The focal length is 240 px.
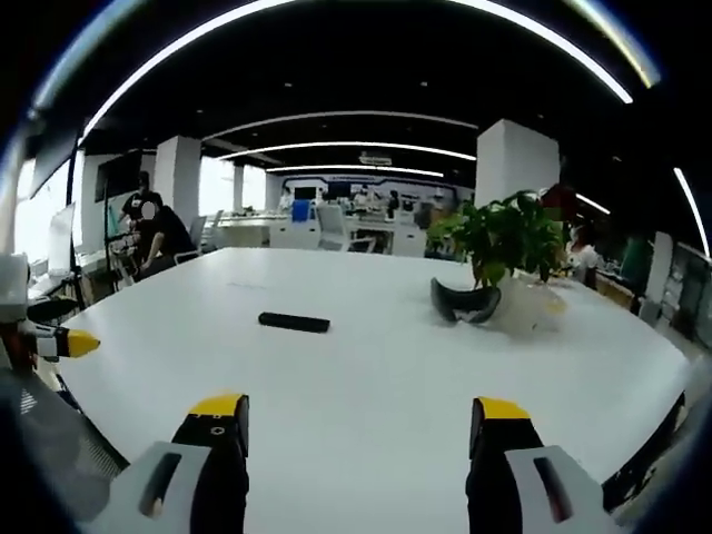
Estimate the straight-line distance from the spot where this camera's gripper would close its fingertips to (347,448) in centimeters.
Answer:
14.3

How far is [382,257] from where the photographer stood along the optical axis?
1078 mm

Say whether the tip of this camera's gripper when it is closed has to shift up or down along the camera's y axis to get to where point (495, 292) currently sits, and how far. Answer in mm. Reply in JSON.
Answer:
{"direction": "up", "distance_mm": 44}

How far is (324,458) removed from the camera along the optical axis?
19.2cm

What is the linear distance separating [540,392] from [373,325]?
0.35 metres

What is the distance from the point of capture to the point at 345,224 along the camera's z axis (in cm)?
203.6

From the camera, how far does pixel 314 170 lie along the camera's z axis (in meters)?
4.74

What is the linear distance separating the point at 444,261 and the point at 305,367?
0.94 metres

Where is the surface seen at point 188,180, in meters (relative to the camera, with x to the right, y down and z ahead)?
(-2.841, -1.790, 2.887)

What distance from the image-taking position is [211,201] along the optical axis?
3.90m

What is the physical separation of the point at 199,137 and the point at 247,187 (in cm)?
183.2

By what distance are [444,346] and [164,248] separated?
2.34 meters

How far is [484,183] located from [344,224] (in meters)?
2.13

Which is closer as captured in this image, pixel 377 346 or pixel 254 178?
pixel 377 346

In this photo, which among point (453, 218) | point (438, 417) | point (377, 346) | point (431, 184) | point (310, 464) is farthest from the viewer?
point (431, 184)

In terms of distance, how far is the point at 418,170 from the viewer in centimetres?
448.5

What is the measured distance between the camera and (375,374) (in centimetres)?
33.3

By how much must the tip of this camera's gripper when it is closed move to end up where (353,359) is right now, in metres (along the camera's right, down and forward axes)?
(-0.019, 0.061, 0.236)

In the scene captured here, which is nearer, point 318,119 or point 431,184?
point 318,119

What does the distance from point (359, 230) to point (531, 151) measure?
2.40 meters

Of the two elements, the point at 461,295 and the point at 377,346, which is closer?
the point at 377,346

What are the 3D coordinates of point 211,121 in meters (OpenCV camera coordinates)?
(-2.210, -2.511, 2.374)

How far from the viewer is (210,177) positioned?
3.70 meters

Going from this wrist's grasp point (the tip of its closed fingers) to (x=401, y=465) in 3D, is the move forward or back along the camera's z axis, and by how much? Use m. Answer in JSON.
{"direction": "forward", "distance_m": 0.059}

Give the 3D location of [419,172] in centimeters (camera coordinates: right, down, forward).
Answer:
(133.5, -245.6, 449.9)

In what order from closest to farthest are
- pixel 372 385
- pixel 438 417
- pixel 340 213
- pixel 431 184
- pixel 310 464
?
pixel 310 464 < pixel 438 417 < pixel 372 385 < pixel 340 213 < pixel 431 184

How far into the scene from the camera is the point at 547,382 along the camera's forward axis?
0.28 meters
